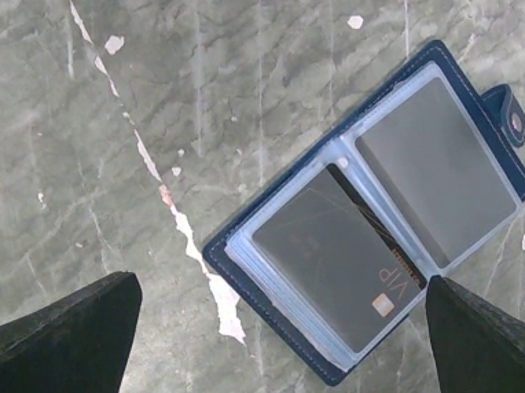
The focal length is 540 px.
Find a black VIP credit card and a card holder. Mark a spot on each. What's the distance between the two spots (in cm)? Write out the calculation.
Black VIP credit card: at (326, 239), depth: about 26.3 cm
Card holder: at (418, 177), depth: about 27.2 cm
Difference across the image: about 5.6 cm
Depth difference = 27.2 - 26.3 = 0.9 cm
Total distance = sqrt(difference across the image^2 + depth difference^2) = sqrt(5.6^2 + 0.9^2) = 5.7 cm
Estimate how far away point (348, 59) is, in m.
0.262
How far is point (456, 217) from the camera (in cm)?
28.1
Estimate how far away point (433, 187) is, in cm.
27.5
